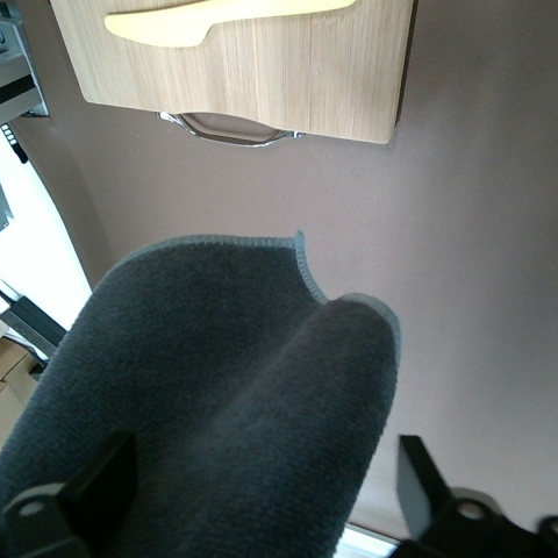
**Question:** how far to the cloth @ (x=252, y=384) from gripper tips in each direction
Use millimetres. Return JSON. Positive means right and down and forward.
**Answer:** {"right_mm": -6, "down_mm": -24, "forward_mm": -3}

